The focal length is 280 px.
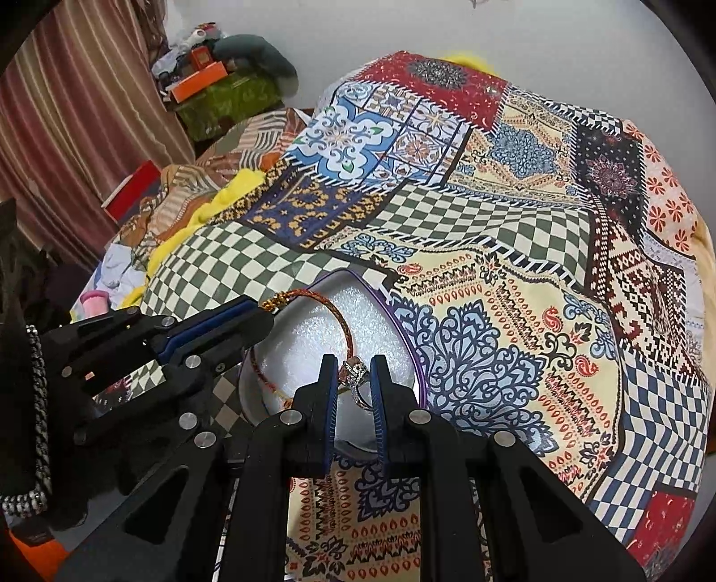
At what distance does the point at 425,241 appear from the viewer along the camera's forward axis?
0.22 m

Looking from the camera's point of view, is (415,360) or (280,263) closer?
(415,360)

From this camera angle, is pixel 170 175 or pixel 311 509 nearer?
pixel 311 509

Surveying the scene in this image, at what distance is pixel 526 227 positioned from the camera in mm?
184

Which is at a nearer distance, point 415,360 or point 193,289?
point 415,360

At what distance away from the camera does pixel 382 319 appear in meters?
0.15

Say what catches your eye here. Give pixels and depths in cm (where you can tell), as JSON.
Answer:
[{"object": "bracelet", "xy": [344, 329]}, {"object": "orange box", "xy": [199, 85], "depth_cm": 88.2}, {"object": "silver ring", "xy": [355, 381]}]

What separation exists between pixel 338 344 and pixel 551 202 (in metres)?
0.27

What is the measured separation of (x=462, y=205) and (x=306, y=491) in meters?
0.28

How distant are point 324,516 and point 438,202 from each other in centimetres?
28.5

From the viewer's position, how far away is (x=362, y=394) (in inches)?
5.22

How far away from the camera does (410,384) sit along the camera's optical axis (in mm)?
133

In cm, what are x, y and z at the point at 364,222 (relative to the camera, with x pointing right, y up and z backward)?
(1.5, 6.9, -25.1)

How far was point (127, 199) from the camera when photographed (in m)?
0.78

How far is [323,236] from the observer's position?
9.28 inches

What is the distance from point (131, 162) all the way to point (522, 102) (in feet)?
6.02

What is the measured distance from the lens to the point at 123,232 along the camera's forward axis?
0.63 metres

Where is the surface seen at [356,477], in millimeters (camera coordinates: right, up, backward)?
(5, -104, -133)
